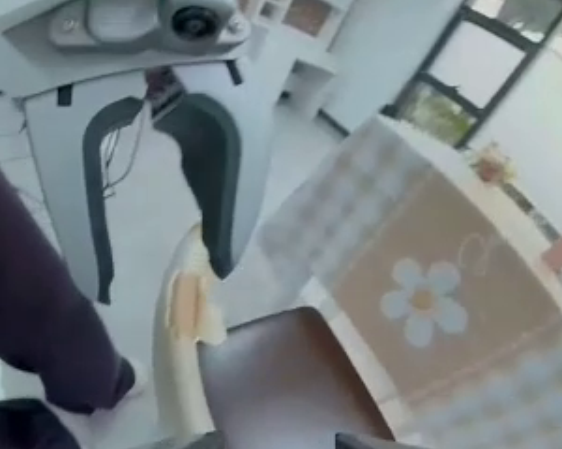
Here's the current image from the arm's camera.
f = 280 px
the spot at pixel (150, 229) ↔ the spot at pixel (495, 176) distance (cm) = 122.3
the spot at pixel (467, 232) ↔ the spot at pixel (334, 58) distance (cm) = 379.6
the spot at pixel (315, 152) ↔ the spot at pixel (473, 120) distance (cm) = 160.0
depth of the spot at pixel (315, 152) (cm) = 263.4
